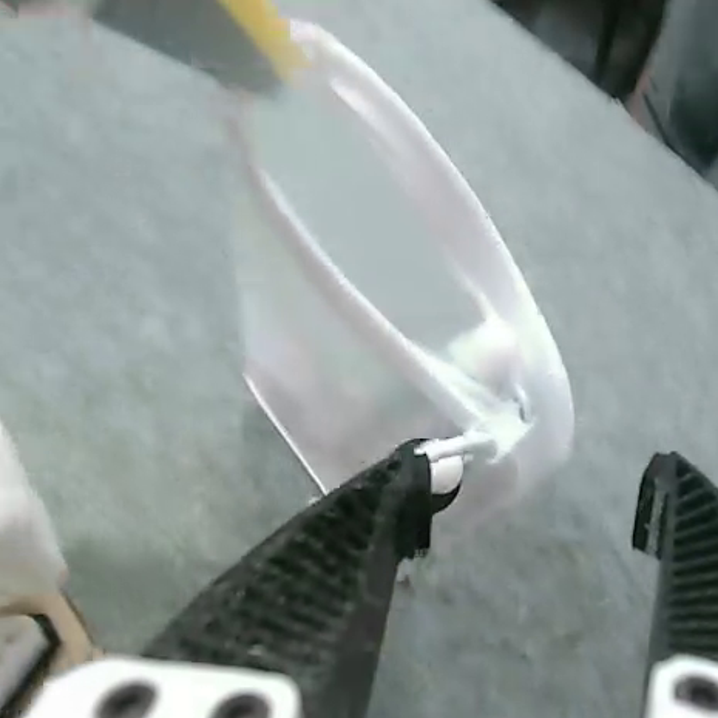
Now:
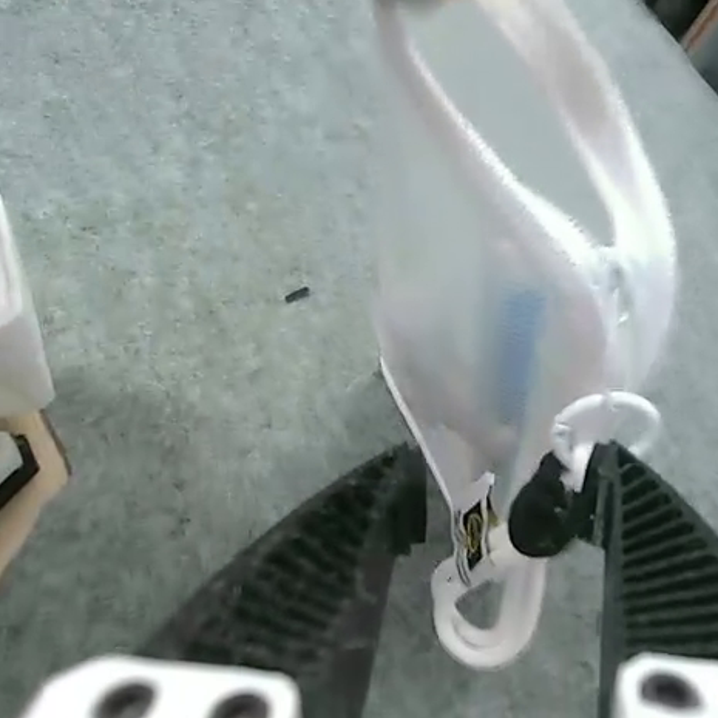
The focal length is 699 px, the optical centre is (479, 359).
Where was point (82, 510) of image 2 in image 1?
hidden
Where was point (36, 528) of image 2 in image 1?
hidden
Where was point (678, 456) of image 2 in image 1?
hidden
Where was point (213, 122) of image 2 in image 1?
[188, 267]
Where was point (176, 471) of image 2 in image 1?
hidden
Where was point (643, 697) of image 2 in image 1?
on the gripper
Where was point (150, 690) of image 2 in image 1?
on the gripper
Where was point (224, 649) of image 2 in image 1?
on the gripper
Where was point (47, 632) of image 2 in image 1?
out of view
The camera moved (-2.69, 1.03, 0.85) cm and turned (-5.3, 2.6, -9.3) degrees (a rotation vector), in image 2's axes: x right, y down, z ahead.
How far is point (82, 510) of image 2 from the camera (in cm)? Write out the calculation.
In image 1: hidden, so can't triangulate
Estimated depth ≈ 26.9 cm
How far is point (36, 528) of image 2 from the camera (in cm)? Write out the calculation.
In image 1: hidden, so can't triangulate
Estimated depth ≈ 26.1 cm
